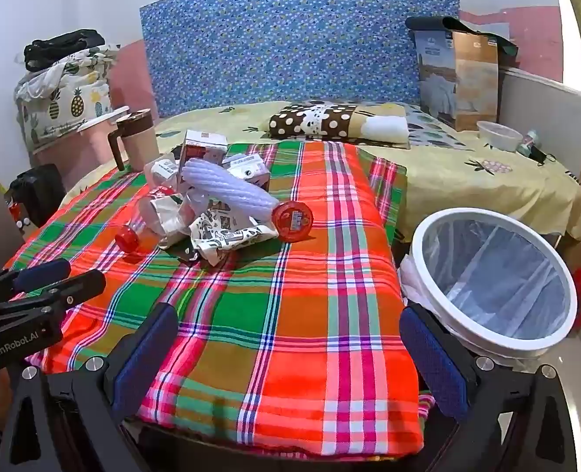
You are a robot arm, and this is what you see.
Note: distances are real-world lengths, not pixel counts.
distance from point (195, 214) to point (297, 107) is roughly 0.81 m
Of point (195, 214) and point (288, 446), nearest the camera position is point (288, 446).
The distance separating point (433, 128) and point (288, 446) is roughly 1.27 m.
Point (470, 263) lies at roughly 0.36 m from the camera.
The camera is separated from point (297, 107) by 0.93 m.
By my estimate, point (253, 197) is 0.27 m from the camera.
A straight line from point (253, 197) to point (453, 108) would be 1.22 m long.
